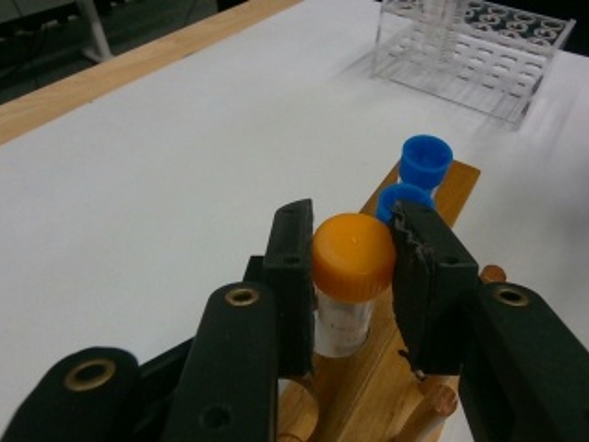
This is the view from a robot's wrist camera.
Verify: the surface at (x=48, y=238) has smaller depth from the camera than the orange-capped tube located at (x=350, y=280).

no

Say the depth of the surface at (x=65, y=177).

11.9 in

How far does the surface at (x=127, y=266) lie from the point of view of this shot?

9.8 in

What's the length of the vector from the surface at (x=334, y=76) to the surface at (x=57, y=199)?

10.9 in

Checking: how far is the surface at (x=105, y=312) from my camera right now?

8.9 in

